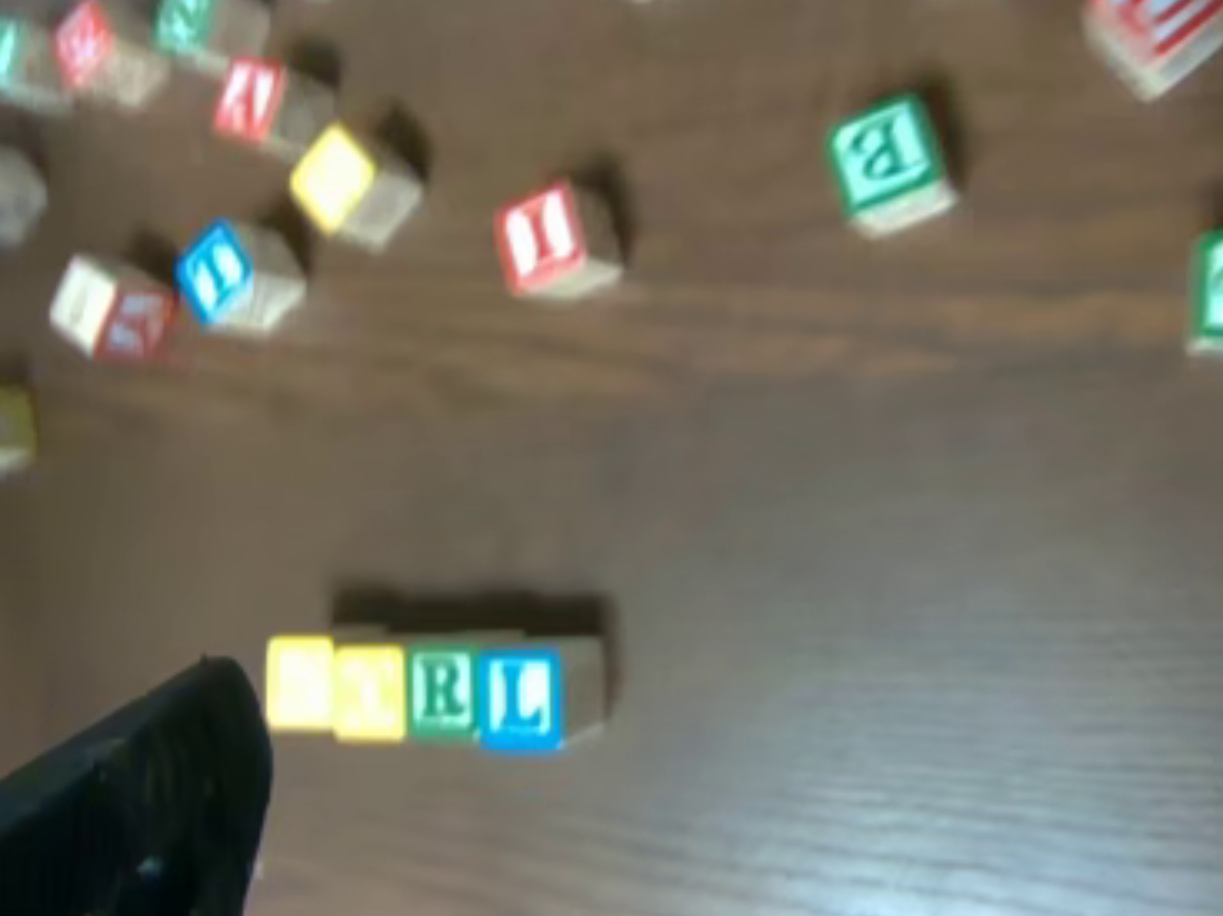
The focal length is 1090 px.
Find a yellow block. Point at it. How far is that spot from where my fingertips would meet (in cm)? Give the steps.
Where the fingertips would meet: pixel (773, 728), depth ~ 9.5 cm
Yellow block: pixel (301, 654), depth ~ 38.1 cm
Ahead = object depth - fingertip depth = 38.1 - 9.5 = 28.6 cm
Right of the fingertips ~ -16.8 cm
Down from the fingertips ~ 8.0 cm
Distance = sqrt(ahead**2 + right**2 + down**2) = sqrt(28.6**2 + (-16.8)**2 + 8.0**2) = 34.1 cm
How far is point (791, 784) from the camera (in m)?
0.346
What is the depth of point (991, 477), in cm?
33.7
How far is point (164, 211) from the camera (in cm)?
47.2
